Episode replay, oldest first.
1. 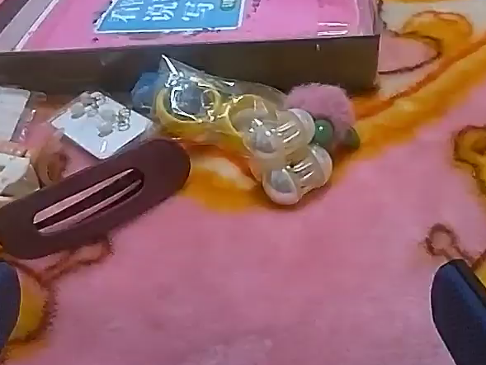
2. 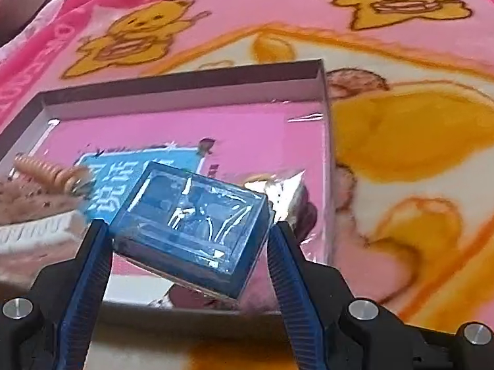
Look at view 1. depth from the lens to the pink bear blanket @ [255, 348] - 202 millimetres
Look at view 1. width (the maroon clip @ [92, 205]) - 36 millimetres
